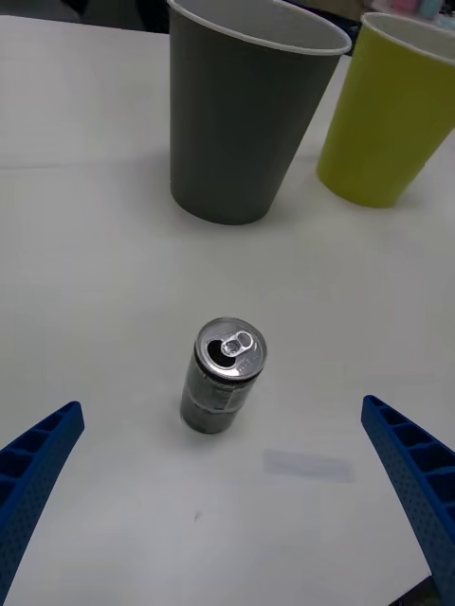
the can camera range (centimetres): 26
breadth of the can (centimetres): 5
